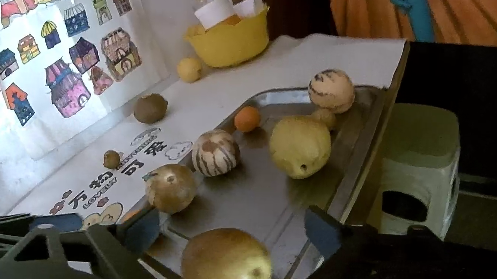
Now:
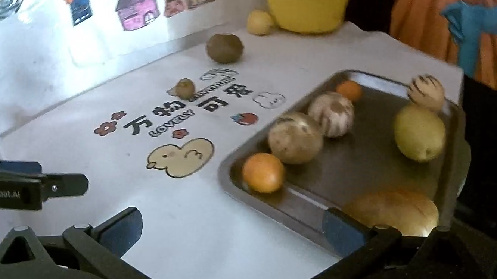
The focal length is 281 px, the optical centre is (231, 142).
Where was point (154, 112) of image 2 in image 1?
[90, 185]
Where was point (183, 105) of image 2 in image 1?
[111, 174]
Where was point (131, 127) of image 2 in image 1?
[73, 202]
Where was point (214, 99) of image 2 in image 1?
[134, 162]
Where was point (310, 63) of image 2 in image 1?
[229, 97]
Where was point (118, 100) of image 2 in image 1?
[67, 181]
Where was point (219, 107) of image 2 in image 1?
[136, 169]
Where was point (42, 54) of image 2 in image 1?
[5, 155]
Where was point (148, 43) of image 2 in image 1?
[89, 122]
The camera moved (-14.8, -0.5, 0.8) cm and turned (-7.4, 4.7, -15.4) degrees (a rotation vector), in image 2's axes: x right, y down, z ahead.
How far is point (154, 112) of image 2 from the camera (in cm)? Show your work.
Same point in image 1: (90, 185)
Lens distortion: too large to triangulate
Estimated depth: about 36.0 cm
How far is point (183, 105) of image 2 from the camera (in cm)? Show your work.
Same point in image 1: (111, 174)
Lens distortion: too large to triangulate
Estimated depth: about 36.9 cm
